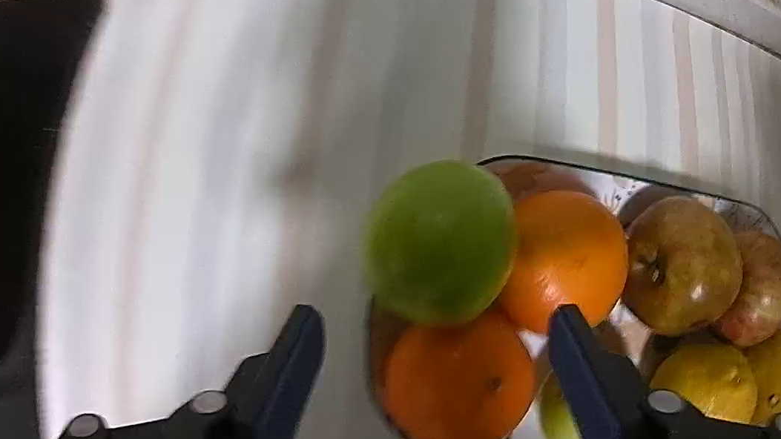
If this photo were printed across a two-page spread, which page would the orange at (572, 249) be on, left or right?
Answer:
Right.
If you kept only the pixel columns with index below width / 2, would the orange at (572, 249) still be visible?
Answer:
No.
